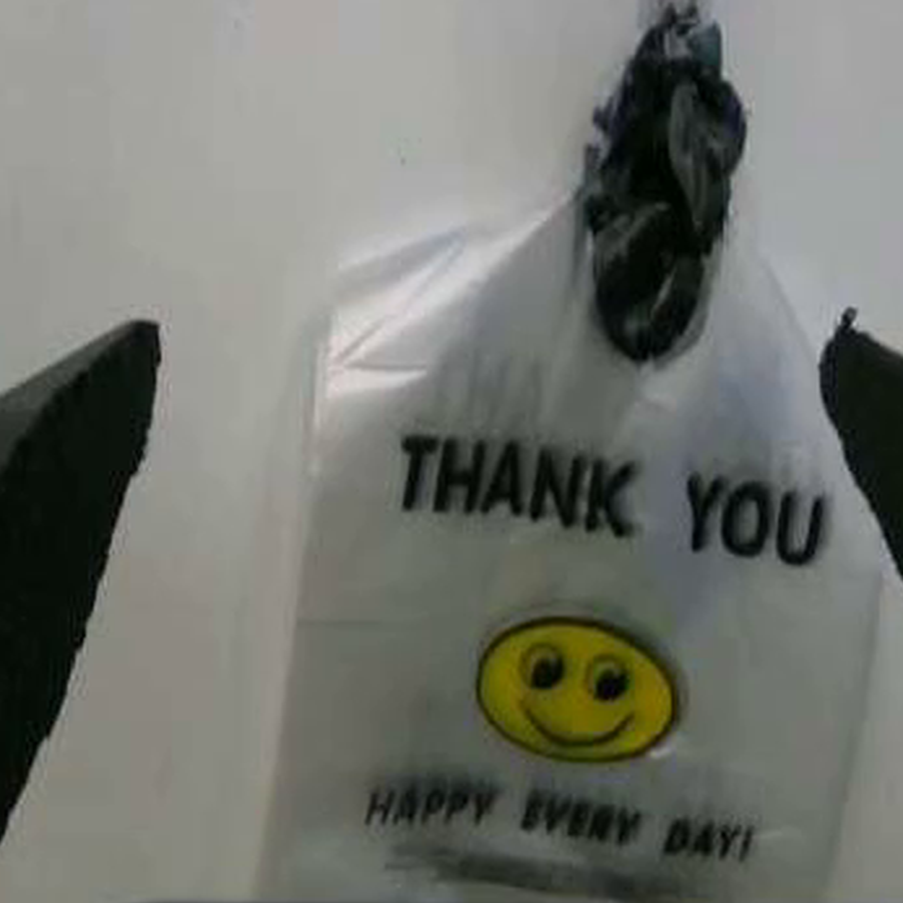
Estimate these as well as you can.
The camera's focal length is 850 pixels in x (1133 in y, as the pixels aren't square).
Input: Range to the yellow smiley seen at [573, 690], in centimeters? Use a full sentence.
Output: The camera sees the yellow smiley seen at [573, 690] at a depth of 45.6 centimeters.
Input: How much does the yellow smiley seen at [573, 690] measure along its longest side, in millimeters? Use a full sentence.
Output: End to end, the yellow smiley seen at [573, 690] spans about 107 millimeters.
